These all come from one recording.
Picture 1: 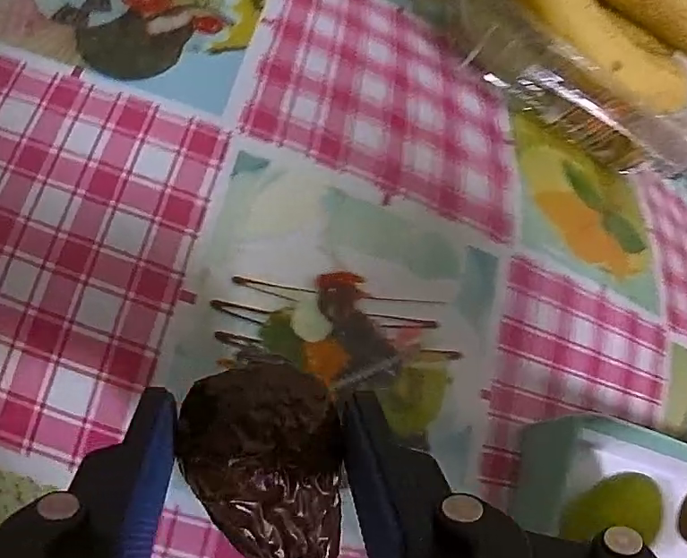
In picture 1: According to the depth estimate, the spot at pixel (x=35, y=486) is 13 cm from the camera.
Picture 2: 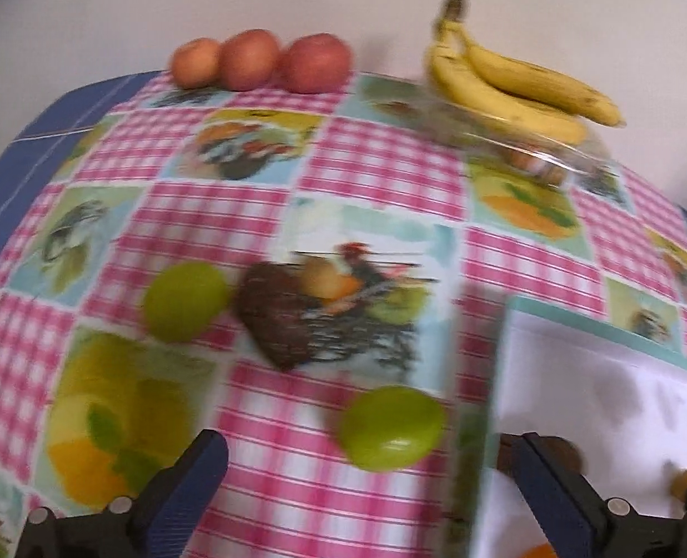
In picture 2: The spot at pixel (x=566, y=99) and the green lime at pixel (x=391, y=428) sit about 33 cm from each other.
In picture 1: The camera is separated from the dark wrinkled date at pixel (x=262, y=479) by 11 cm.
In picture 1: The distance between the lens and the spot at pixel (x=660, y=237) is 30 cm.
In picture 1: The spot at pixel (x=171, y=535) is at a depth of 14 cm.
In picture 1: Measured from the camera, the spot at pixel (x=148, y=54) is 18 cm away.
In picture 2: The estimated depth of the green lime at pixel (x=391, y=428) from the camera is 13 cm.
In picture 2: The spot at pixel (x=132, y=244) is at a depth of 22 cm.
